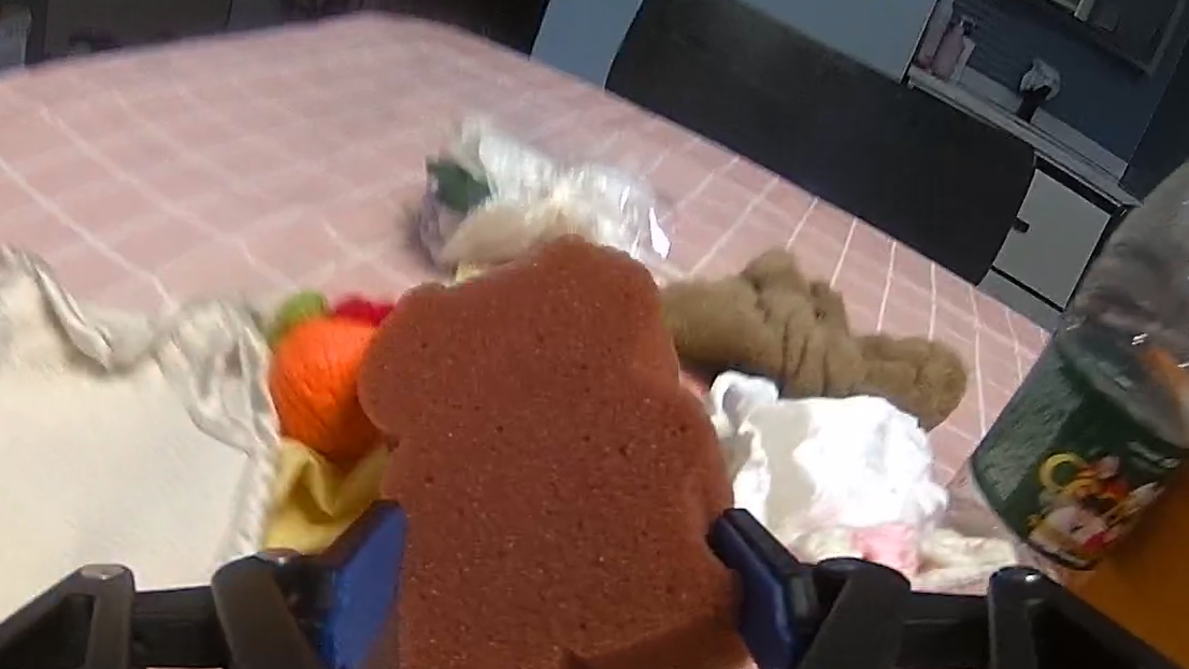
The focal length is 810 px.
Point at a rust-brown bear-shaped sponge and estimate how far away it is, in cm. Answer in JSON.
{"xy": [555, 477], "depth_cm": 14.5}
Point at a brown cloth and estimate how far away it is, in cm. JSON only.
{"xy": [764, 321], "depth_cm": 28.3}
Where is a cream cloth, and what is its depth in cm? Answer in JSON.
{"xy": [77, 438], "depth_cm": 20.2}
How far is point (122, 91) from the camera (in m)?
0.399
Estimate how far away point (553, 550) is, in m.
0.134
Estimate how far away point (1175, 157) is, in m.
1.612
